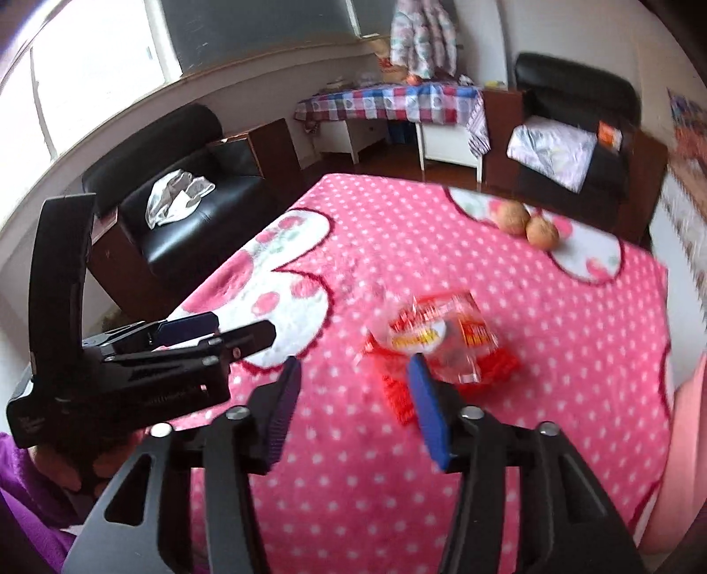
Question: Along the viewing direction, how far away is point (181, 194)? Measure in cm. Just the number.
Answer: 92.0

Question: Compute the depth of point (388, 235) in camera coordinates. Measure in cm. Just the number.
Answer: 30.1

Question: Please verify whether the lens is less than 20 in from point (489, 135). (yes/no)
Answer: No.

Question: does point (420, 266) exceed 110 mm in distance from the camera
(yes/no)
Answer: Yes.

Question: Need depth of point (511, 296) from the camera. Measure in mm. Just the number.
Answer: 212

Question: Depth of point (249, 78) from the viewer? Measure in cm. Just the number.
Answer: 123.3

